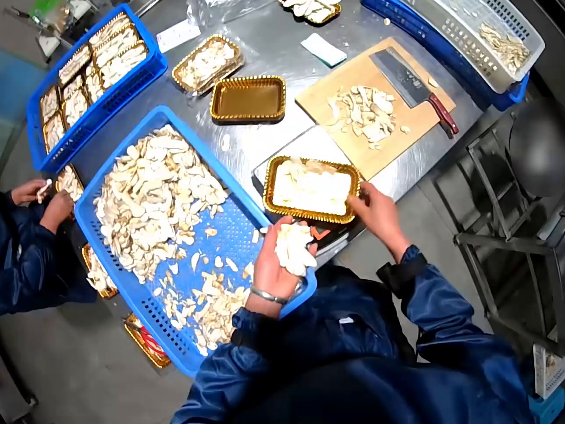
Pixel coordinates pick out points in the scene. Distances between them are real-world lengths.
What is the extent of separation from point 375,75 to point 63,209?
95.6 centimetres

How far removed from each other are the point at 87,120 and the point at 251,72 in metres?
0.52

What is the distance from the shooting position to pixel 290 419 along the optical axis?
0.19m

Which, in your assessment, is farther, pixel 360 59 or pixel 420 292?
pixel 360 59

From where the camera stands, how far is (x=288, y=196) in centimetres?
54.7

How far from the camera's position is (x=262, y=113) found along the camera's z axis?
64.2cm

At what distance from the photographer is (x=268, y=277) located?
39.9cm

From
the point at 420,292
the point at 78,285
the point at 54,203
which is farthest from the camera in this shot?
the point at 78,285

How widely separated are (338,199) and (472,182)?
1.24m

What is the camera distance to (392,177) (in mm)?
634

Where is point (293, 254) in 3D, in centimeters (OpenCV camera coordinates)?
(1.7, 6.7, 42.4)

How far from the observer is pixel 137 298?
0.60m

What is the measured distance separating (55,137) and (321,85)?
0.89 meters

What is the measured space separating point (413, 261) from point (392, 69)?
20.70 inches

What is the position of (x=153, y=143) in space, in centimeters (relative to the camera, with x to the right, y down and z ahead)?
(-32.4, -17.9, 61.8)

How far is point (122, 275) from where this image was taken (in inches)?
23.91

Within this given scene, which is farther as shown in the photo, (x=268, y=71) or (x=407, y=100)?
(x=268, y=71)

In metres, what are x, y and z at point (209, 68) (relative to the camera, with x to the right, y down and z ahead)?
(-0.194, -0.404, 0.658)

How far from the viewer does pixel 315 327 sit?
471 millimetres

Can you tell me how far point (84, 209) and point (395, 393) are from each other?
31.70 inches

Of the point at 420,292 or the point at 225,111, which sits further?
the point at 225,111

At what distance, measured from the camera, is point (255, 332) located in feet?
1.19

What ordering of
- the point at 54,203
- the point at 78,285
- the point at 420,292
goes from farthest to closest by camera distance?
the point at 78,285, the point at 54,203, the point at 420,292
